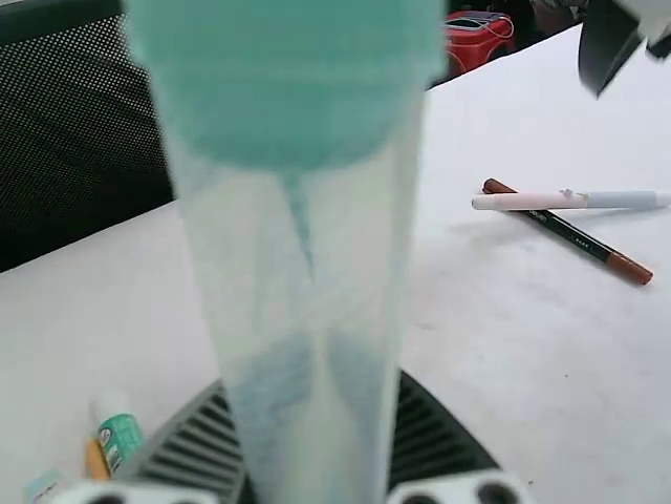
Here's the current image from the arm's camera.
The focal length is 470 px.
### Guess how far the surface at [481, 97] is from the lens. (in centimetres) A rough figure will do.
Somewhere near 48 centimetres.

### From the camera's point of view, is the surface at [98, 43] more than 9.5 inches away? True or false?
true

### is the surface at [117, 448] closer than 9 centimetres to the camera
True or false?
false

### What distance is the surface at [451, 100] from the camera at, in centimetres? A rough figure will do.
About 49 centimetres.

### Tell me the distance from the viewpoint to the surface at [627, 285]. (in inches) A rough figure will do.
That's 11 inches.

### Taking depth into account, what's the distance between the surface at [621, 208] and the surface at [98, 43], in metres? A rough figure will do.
~0.50 metres

